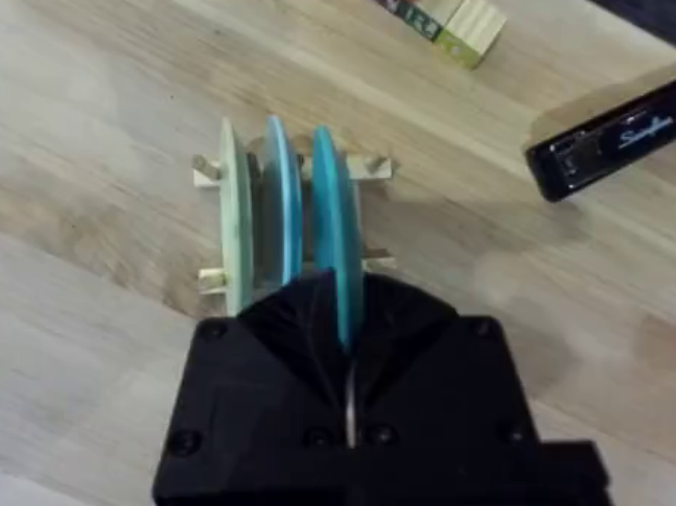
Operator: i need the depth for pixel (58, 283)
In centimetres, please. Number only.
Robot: 34.8
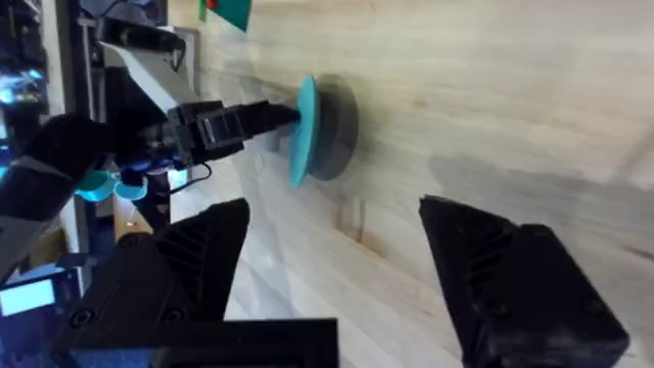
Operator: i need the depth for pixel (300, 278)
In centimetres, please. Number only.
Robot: 46.1
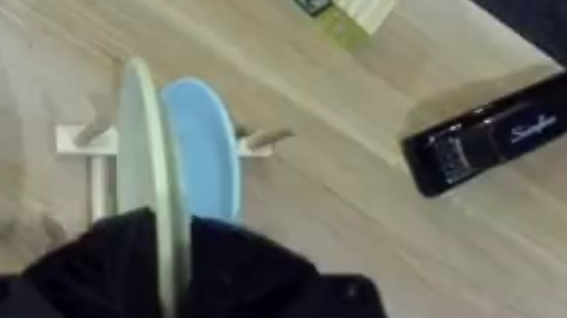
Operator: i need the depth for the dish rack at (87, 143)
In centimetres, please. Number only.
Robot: 37.1
